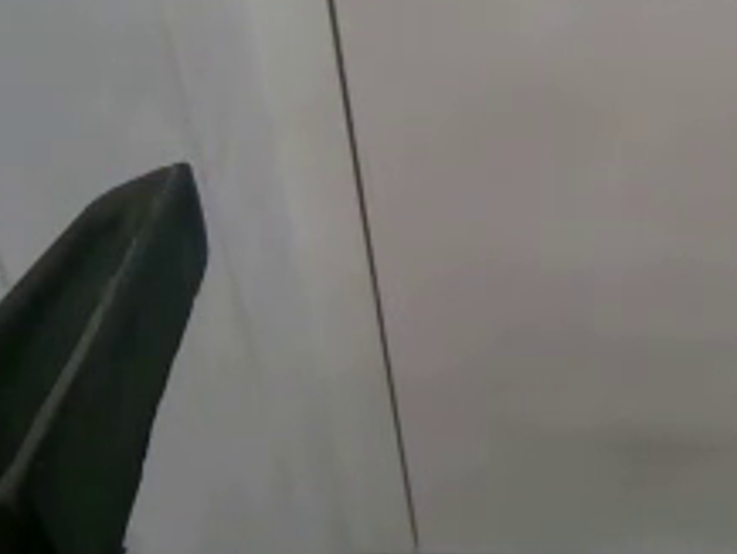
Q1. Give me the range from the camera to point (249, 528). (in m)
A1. 0.451 metres

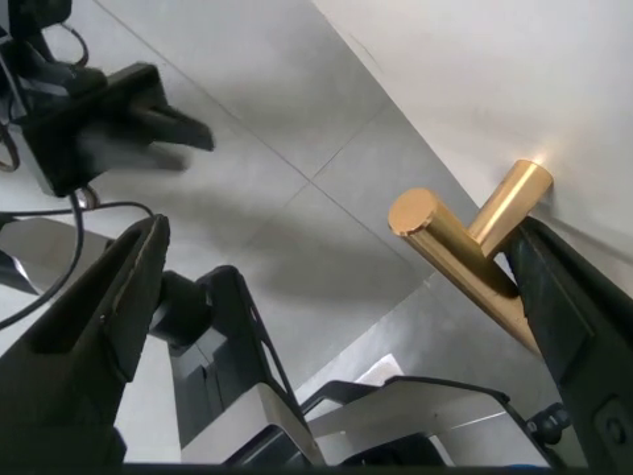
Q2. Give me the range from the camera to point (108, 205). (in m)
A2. 0.573 metres

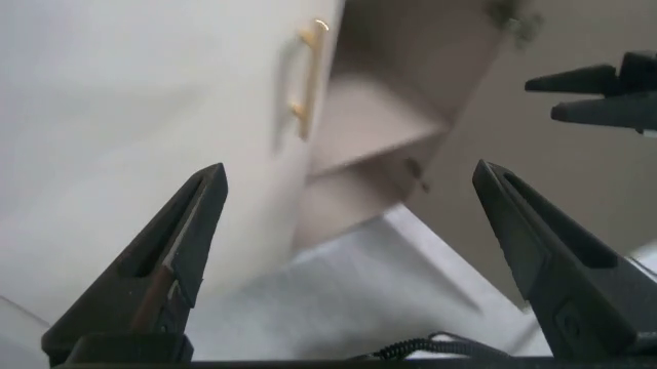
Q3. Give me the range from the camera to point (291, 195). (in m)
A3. 0.524 metres

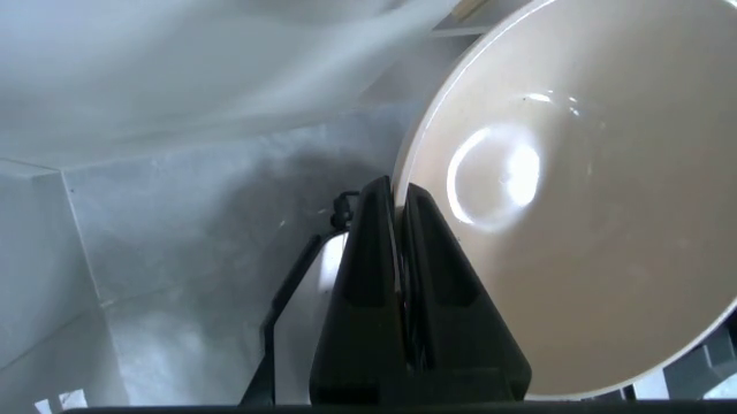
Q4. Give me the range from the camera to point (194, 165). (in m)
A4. 0.647 metres

